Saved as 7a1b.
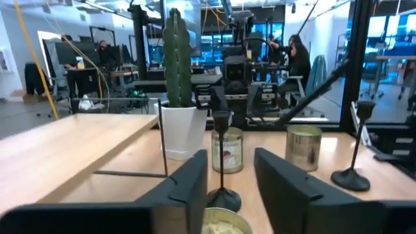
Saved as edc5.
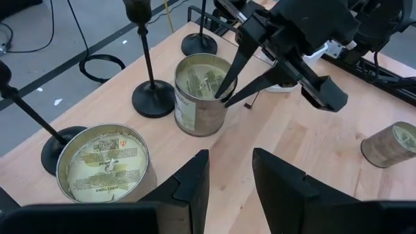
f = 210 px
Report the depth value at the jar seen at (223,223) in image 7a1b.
24.0 cm
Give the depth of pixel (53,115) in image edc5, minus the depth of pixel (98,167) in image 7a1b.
111.4 cm
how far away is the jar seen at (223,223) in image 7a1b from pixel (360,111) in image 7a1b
33.1 cm
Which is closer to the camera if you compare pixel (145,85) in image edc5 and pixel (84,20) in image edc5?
pixel (145,85) in image edc5
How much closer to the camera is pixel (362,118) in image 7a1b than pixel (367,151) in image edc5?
10.8 cm
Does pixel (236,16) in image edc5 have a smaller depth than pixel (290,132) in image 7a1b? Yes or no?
yes
